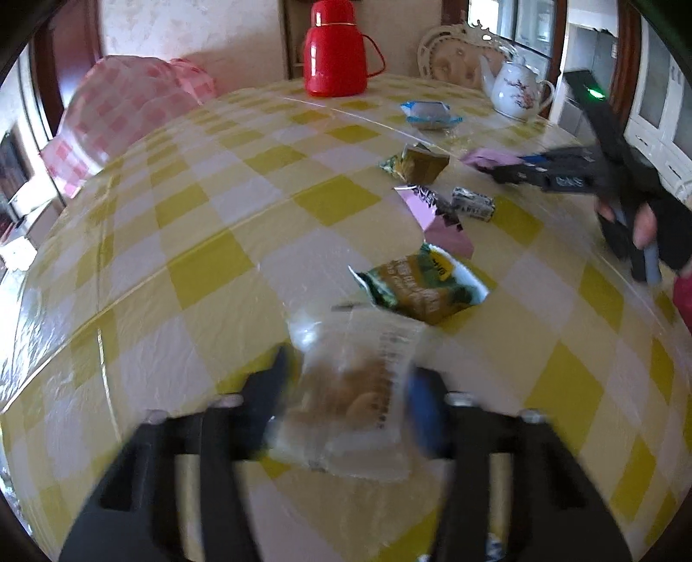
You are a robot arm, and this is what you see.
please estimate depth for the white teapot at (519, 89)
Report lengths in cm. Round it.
Around 37 cm.
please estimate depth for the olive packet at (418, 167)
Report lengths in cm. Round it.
Around 20 cm.
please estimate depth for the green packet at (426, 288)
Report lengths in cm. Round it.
Around 13 cm.
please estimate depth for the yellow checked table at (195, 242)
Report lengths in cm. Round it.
Around 18 cm.
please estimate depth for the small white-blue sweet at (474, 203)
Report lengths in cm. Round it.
Around 19 cm.
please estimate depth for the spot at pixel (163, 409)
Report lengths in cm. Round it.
Around 11 cm.
